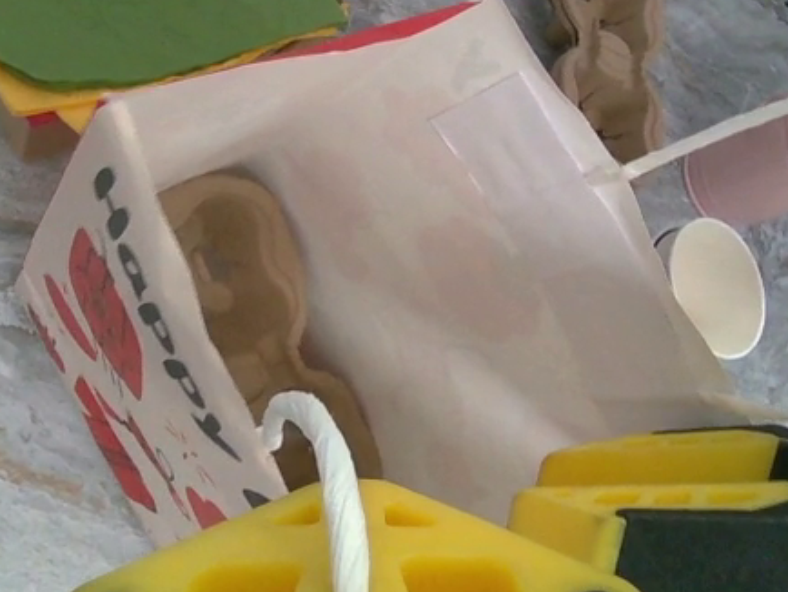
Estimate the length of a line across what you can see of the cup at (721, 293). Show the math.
Real size ~ 8.7 cm
Edges: (692, 222), (746, 353)
Size in the image = sqrt((746 - 692)**2 + (353 - 222)**2) = 142 px
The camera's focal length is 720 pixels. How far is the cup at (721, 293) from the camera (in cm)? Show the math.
Depth = focal length * real size / size in the image = 720 * 8.7 / 142 = 44.1 cm
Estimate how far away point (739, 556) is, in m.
0.133
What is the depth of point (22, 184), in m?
0.386
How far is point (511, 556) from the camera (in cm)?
6.9
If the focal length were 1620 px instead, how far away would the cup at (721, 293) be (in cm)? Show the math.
Depth = focal length * real size / size in the image = 1620 * 8.7 / 142 = 99.3 cm
